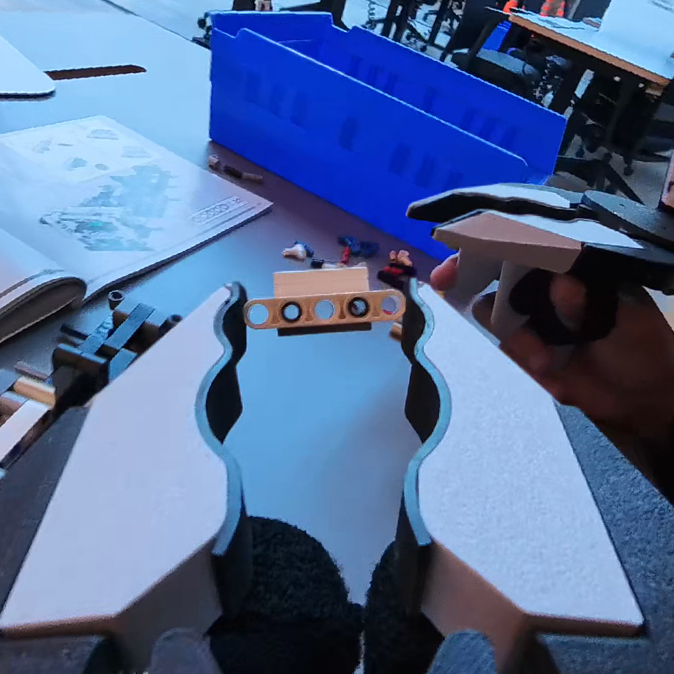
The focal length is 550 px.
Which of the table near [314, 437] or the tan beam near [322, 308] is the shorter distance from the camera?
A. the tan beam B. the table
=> A. the tan beam
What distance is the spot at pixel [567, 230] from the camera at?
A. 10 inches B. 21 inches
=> A. 10 inches
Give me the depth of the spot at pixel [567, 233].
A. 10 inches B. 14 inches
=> A. 10 inches
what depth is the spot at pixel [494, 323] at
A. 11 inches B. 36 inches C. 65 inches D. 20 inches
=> A. 11 inches
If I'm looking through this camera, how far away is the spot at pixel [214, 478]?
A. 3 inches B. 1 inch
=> A. 3 inches
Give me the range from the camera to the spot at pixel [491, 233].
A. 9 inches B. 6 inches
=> A. 9 inches
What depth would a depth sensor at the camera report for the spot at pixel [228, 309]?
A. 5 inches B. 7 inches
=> A. 5 inches
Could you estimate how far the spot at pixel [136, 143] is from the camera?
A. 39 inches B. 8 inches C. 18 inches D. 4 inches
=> C. 18 inches
